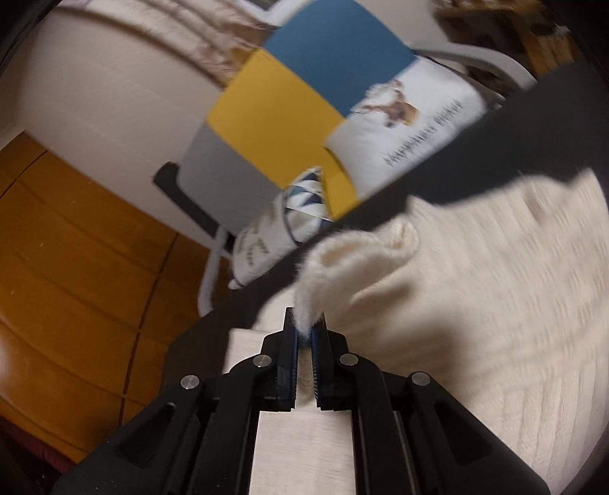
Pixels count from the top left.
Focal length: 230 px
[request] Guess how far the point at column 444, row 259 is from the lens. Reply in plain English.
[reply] Approximately 0.198 meters.
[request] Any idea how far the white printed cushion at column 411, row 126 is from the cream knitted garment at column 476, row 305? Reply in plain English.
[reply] Roughly 0.525 meters.
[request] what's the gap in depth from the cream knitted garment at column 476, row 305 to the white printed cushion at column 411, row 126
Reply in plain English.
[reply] 0.339 meters more distance.
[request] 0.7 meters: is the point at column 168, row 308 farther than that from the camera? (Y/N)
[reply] Y
